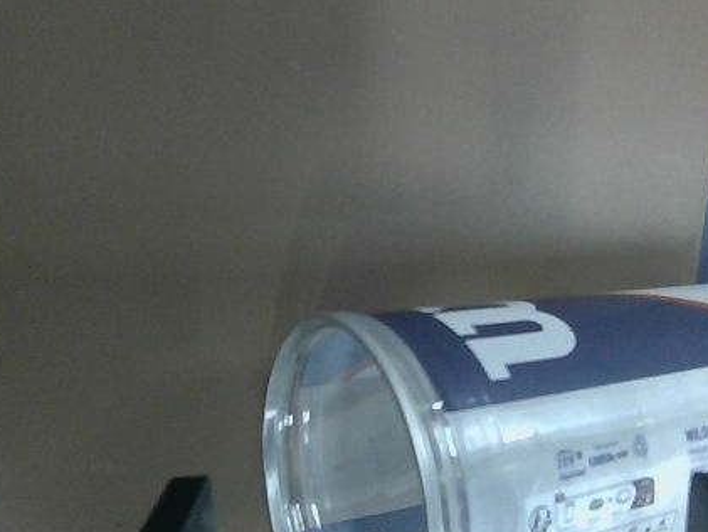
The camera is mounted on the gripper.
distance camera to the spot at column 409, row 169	20.9 cm
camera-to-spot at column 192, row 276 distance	18.6 cm
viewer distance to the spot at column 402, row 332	15.9 cm
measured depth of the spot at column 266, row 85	18.5 cm
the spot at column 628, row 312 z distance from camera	19.0 cm
